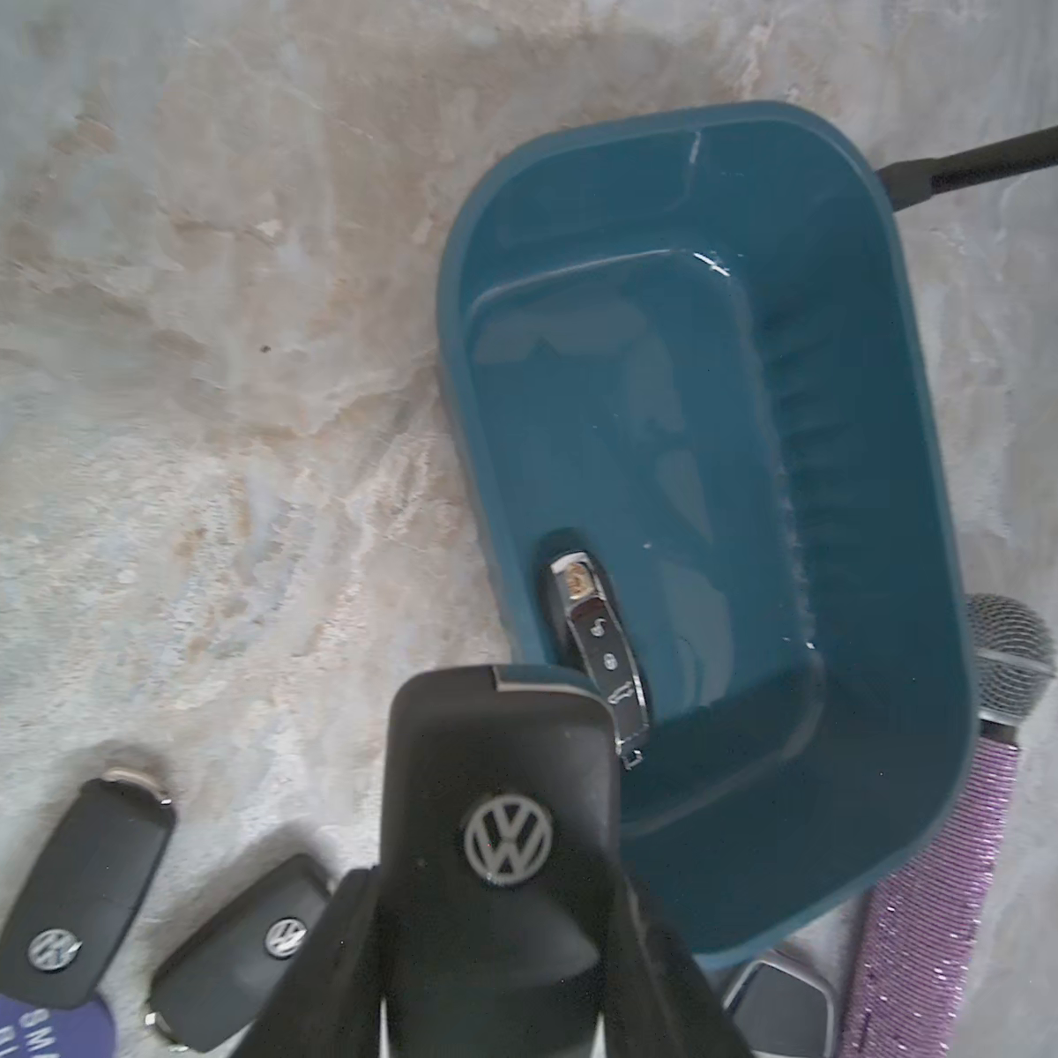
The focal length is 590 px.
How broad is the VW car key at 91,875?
3.3 cm
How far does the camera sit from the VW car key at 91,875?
18.1 cm
